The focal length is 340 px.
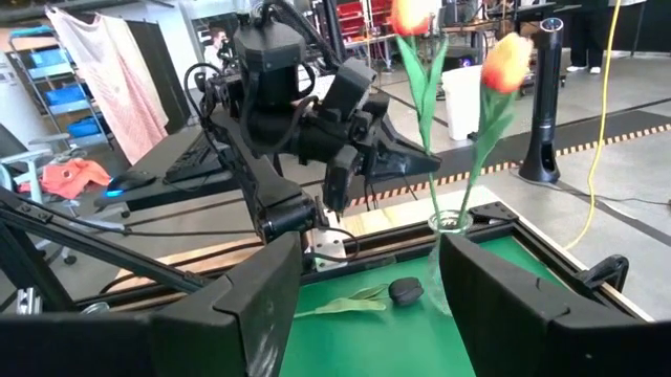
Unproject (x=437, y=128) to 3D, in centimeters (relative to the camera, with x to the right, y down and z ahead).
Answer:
(104.4, -67.2, 363.7)

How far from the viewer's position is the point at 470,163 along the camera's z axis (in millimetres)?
2752

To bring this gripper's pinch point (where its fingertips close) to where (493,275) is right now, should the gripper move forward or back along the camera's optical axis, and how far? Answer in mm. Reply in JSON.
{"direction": "back", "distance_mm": 35}

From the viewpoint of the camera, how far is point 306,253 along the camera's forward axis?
1.771 feet

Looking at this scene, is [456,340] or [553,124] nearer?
[456,340]

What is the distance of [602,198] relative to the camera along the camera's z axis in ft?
6.620

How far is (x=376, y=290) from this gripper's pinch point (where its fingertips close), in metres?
0.409

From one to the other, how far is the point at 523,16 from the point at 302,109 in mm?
4257

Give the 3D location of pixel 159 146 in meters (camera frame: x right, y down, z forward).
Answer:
(-0.649, -0.161, 1.210)

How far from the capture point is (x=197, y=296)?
0.065 meters

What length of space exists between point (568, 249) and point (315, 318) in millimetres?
1696

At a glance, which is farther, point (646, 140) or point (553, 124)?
point (646, 140)

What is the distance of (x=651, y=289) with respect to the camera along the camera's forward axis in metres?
1.403

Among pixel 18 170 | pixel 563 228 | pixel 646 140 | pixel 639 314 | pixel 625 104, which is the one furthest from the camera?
pixel 625 104

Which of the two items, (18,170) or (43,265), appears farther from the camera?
(18,170)

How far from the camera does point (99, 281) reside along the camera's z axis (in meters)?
2.155

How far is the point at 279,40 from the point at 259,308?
0.932ft

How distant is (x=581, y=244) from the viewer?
1.699m

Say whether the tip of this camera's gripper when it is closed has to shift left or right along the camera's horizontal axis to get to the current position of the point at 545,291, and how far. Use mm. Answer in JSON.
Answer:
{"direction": "right", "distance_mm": 30}

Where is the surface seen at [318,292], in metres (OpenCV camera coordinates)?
(-0.034, 0.156, 0.518)

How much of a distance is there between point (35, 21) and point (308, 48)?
211.97 inches

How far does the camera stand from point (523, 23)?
3.670 meters

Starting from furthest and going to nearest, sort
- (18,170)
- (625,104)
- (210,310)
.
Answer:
(625,104), (18,170), (210,310)

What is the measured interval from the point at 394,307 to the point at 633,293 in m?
1.497

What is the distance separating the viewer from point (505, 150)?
2843 mm

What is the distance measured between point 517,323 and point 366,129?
282mm

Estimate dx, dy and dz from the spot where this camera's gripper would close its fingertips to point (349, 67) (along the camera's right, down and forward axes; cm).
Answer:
(-0.2, -13.1, 20.0)
